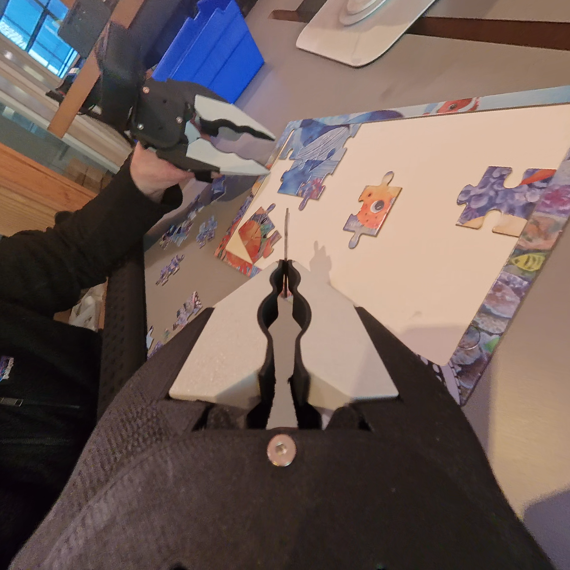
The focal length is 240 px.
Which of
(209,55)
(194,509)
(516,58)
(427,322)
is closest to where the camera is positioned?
(194,509)

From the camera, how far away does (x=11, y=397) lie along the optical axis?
0.972 feet

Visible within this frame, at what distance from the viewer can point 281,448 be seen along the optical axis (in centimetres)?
5.2

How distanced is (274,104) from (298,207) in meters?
0.228

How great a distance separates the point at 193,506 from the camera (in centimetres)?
4.2

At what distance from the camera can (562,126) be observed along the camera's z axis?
0.497ft

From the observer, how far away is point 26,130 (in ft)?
10.836

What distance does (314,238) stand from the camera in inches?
9.41

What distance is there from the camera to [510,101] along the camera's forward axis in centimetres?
17.5

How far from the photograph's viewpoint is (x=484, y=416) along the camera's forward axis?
0.128m

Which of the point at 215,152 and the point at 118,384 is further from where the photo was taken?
the point at 118,384

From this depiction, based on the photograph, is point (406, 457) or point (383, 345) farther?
point (383, 345)

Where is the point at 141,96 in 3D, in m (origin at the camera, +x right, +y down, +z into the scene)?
(-0.159, -0.209, 0.265)

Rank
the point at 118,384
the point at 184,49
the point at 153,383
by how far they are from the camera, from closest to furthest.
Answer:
the point at 153,383 → the point at 118,384 → the point at 184,49

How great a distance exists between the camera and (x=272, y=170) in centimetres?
32.1

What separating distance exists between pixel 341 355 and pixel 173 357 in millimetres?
52

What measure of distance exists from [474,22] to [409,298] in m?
0.265

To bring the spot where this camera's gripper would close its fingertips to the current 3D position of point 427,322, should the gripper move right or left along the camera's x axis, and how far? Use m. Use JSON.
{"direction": "right", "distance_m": 0.094}

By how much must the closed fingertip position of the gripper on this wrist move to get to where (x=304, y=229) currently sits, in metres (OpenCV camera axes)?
(0.020, -0.043, 0.099)

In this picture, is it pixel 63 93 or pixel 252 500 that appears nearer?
pixel 252 500

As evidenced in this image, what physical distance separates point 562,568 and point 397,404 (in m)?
0.129

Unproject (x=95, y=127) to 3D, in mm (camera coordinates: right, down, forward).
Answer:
(-2877, -2382, 3624)

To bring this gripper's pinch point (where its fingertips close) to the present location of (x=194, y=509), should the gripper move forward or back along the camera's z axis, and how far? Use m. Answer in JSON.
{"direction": "back", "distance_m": 0.111}

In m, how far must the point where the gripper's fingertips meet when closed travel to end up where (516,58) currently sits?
0.239

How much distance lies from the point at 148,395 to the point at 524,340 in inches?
7.01

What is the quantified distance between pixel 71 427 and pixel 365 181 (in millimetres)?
469

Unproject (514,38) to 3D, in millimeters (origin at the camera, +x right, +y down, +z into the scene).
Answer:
(181, -194, 189)
